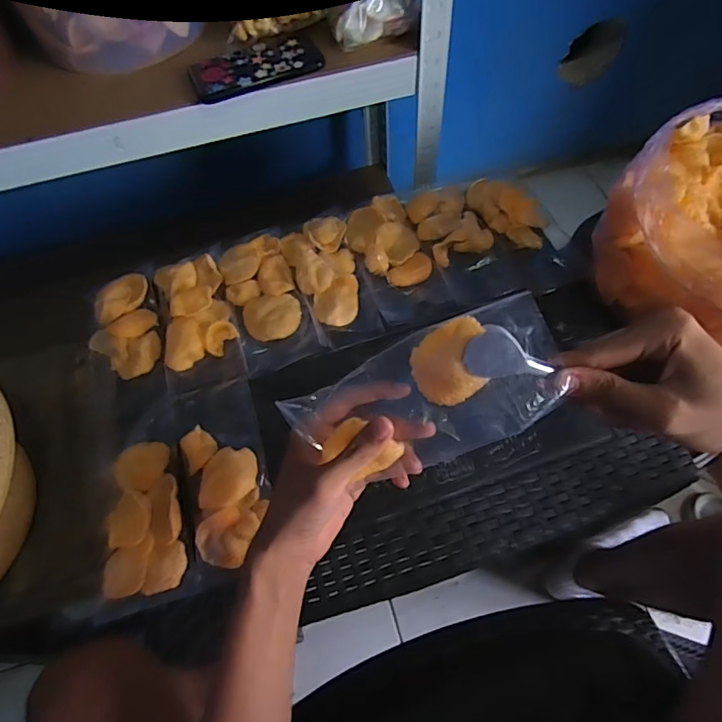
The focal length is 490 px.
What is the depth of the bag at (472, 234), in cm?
59.3
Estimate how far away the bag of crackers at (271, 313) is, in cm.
59.2
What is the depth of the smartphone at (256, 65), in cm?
56.6
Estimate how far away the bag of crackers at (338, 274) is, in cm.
59.7
